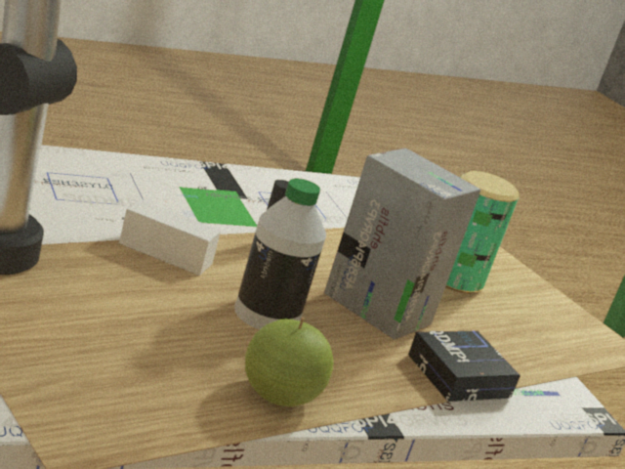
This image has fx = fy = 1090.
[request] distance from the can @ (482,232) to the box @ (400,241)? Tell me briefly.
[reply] About 16 centimetres.
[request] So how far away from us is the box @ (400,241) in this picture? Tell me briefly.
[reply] The box @ (400,241) sits about 104 centimetres away.
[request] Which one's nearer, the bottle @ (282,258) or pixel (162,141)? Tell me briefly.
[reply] The bottle @ (282,258) is closer.
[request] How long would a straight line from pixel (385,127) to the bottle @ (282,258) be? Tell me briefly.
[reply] The distance is about 269 centimetres.
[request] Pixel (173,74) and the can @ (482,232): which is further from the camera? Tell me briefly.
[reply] Pixel (173,74) is the more distant one.
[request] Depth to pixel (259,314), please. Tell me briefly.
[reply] That's 101 centimetres.
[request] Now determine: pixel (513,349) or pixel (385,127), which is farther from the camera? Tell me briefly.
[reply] My answer is pixel (385,127).
